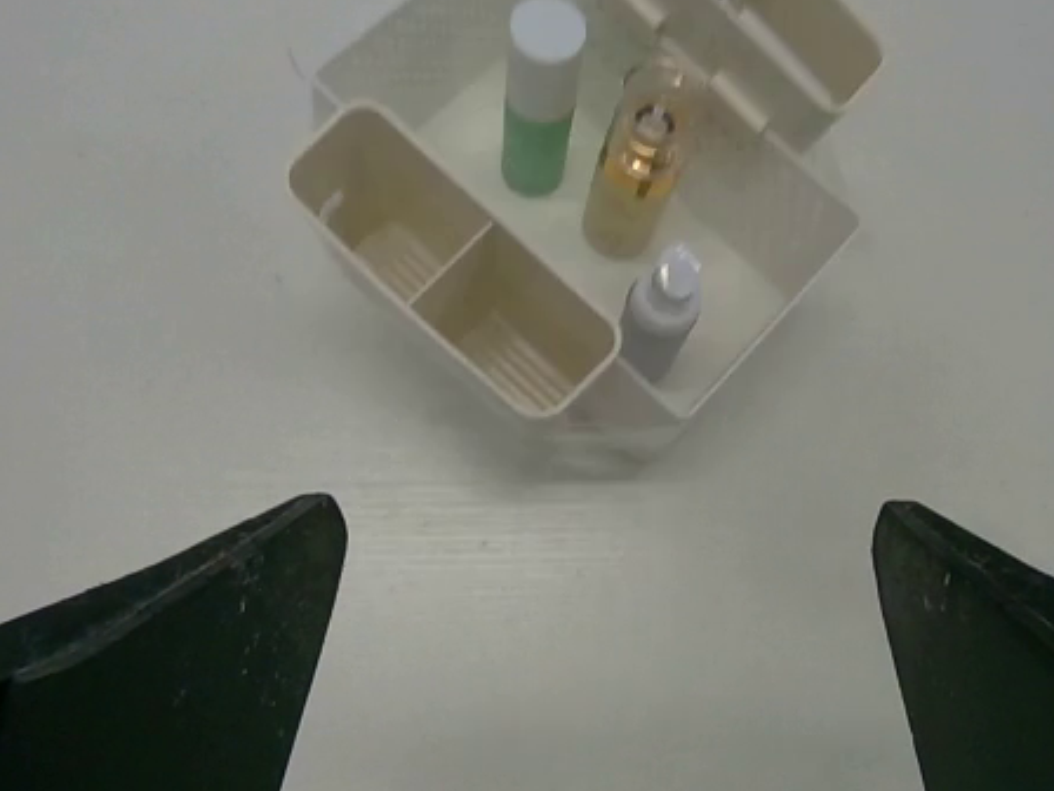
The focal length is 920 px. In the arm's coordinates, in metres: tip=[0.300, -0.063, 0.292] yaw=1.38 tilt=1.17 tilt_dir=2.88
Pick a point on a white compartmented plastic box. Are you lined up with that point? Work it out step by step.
White compartmented plastic box: pixel (370, 149)
Spot straight below the gripper: (517, 615)
Offset right in the image: about -0.065 m
Offset up in the image: about 0.154 m
Image right, in the arm's axes = (cos(yaw), sin(yaw)) = (cos(1.38), sin(1.38)) = (0.190, 0.982)
Image up, in the arm's axes = (-sin(yaw), cos(yaw)) = (-0.982, 0.190)
Move = offset right * image right + offset up * image up = -0.065 * (0.190, 0.982) + 0.154 * (-0.982, 0.190) = (-0.164, -0.035) m
Goal = tip + move = (0.300, -0.063) + (-0.164, -0.035) = (0.136, -0.098) m
Length of the move = sqrt((-0.164)^2 + (-0.035)^2) = 0.168 m
Lined up (within 0.02 m)? 0.168 >= 0.02, so no
